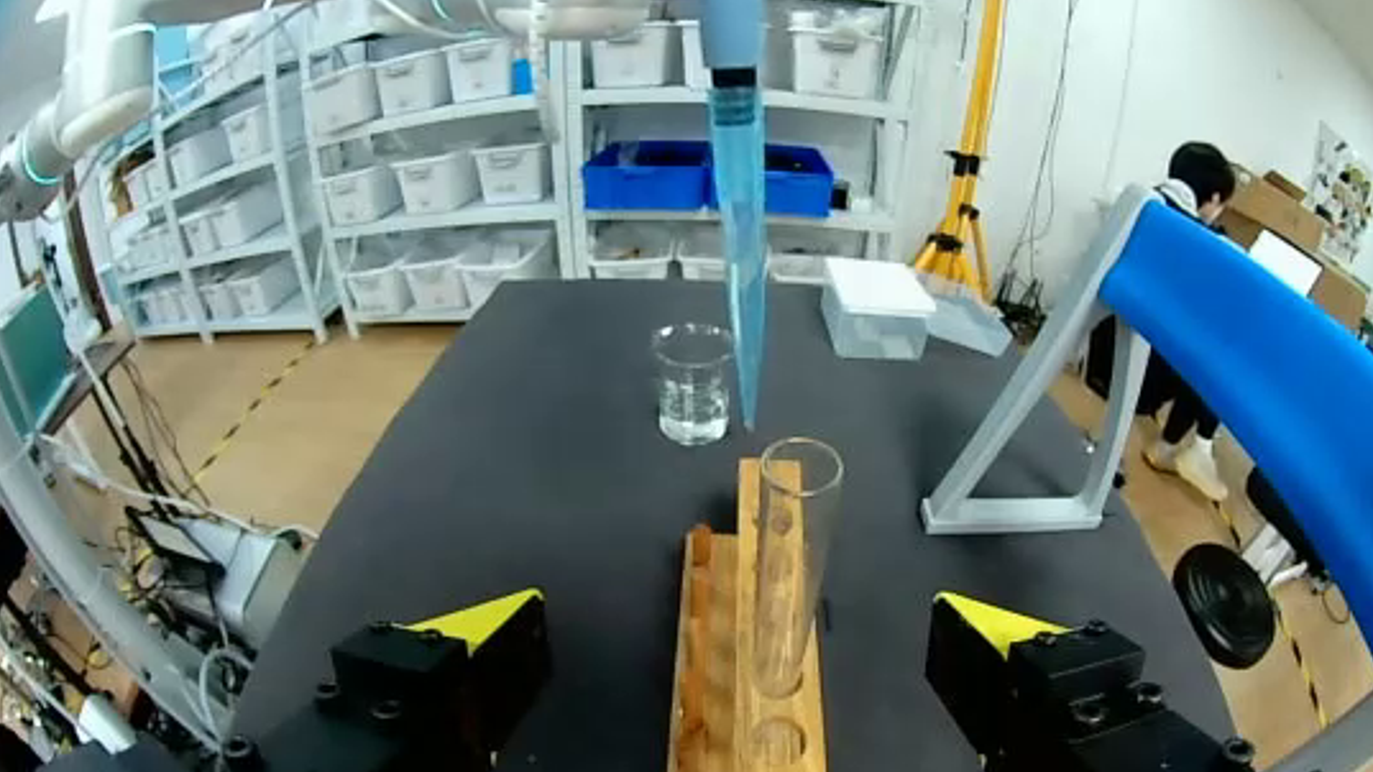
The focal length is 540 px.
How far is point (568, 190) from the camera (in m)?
1.718
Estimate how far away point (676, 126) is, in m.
2.054
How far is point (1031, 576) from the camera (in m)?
0.343
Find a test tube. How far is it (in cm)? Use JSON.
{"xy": [801, 471], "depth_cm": 13.5}
